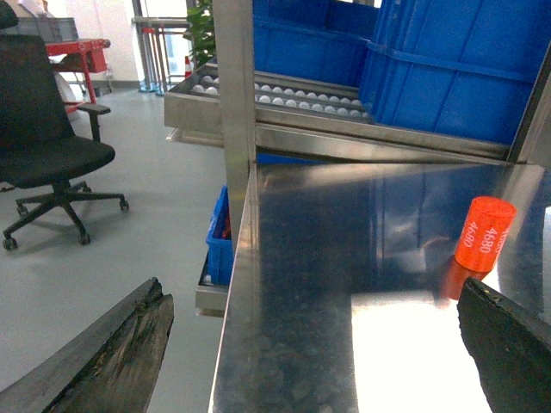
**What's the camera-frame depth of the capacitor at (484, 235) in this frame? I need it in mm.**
The depth is 402 mm.

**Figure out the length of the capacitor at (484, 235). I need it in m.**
I make the capacitor at (484, 235) about 0.094 m.

